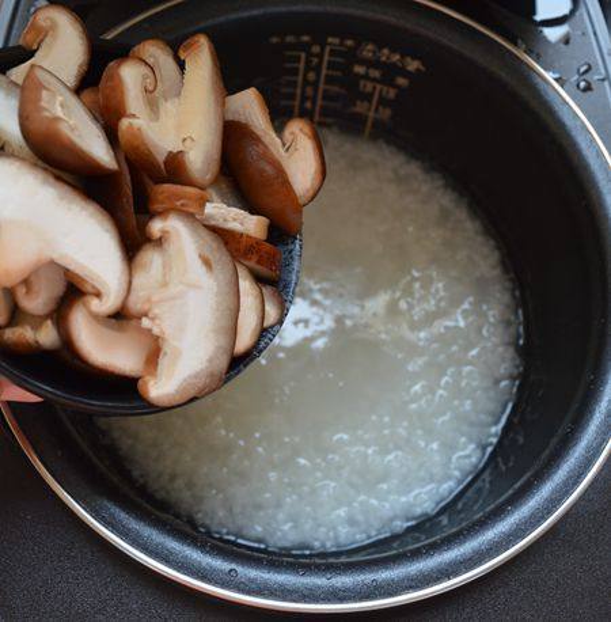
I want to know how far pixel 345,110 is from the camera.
Looks like 22.5 inches.
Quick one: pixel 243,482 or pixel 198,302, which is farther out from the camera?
Pixel 243,482 is deeper.
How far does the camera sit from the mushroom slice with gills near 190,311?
That's 16.6 inches.
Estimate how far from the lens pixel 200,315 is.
I'd estimate 16.6 inches.
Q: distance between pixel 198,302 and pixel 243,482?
About 5.1 inches.
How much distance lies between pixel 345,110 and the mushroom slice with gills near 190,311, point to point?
I'd say 6.9 inches.
